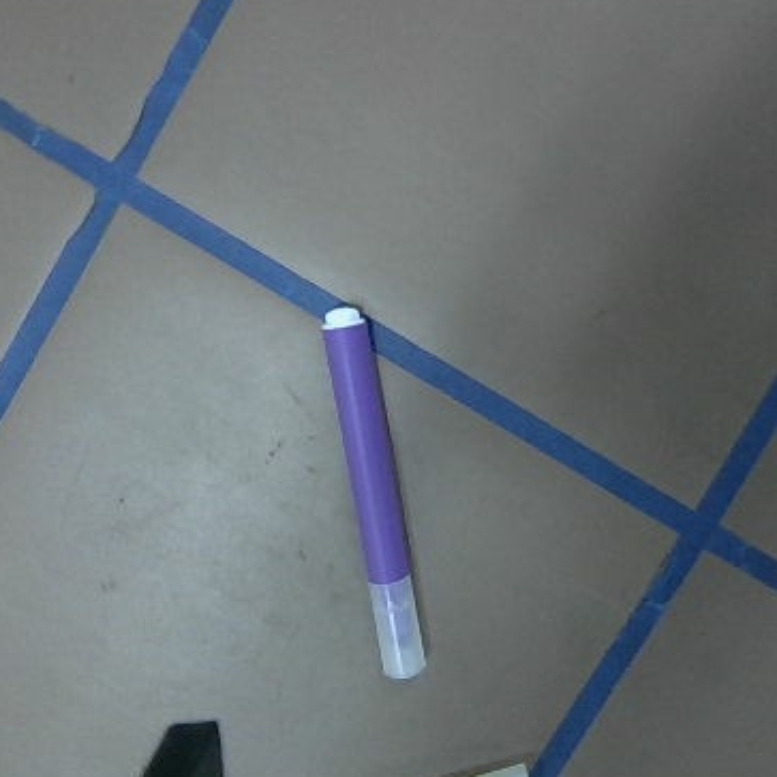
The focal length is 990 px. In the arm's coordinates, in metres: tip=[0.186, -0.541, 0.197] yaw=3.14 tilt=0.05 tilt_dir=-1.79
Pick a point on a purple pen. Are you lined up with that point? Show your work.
Purple pen: at (354, 367)
Spot straight below the gripper: (476, 503)
Gap right in the picture ≈ -0.041 m
Gap up in the picture ≈ 0.051 m
Picture right, in the arm's axes = (cos(yaw), sin(yaw)) = (cos(3.14), sin(3.14)) = (-1.000, 0.002)
Picture up, in the arm's axes = (-sin(yaw), cos(yaw)) = (-0.002, -1.000)
Move = gap right × picture right + gap up × picture up = -0.041 × (-1.000, 0.002) + 0.051 × (-0.002, -1.000) = (0.041, -0.051) m
Goal = tip + move = (0.186, -0.541) + (0.041, -0.051) = (0.227, -0.592) m
Length of the move = √(0.041² + (-0.051)²) = 0.065 m
Lined up (within 0.02 m)? 0.065 ≥ 0.02, so no
